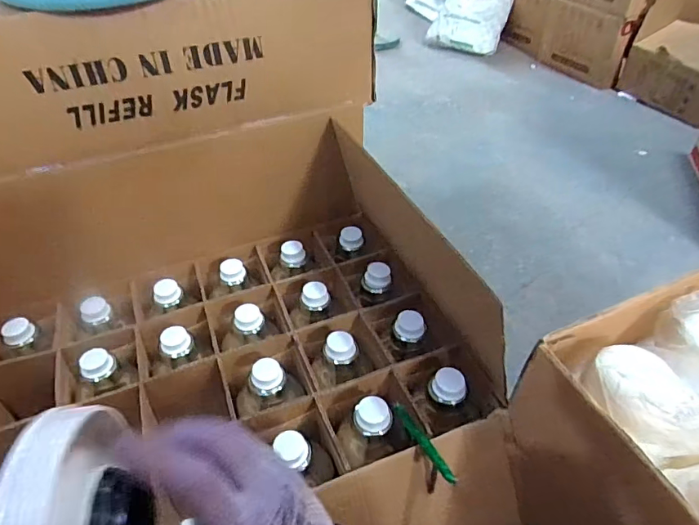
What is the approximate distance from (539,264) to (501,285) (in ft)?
0.546

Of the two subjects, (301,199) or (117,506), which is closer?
(117,506)

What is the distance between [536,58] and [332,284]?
67.73 inches

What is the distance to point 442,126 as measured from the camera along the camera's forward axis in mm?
1797

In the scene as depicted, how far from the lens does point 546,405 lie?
548 mm

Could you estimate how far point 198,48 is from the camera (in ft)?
1.967

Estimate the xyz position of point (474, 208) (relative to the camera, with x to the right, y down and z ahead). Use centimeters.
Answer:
(42.6, -18.6, 165.4)

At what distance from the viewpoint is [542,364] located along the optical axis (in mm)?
526

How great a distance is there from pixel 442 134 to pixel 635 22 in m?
0.654

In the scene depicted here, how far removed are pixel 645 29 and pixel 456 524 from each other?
165.8 centimetres

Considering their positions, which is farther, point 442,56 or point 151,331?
point 442,56

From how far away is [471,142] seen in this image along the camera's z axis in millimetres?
1712

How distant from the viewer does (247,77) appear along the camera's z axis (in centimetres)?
64.8

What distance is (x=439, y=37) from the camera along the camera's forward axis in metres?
2.036

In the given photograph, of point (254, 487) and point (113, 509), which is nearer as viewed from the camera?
point (113, 509)

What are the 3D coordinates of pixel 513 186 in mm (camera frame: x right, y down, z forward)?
(571, -268, 1703)

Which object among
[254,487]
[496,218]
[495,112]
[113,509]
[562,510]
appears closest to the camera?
[113,509]

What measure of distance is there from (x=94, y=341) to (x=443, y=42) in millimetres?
1869

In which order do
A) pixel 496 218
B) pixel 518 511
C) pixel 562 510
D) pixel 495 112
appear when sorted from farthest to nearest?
pixel 495 112, pixel 496 218, pixel 518 511, pixel 562 510

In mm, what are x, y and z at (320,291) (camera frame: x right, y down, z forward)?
(-47, 46, 763)

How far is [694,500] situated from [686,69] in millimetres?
1471

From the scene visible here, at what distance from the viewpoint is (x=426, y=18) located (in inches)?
85.78

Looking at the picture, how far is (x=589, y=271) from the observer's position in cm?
154.2
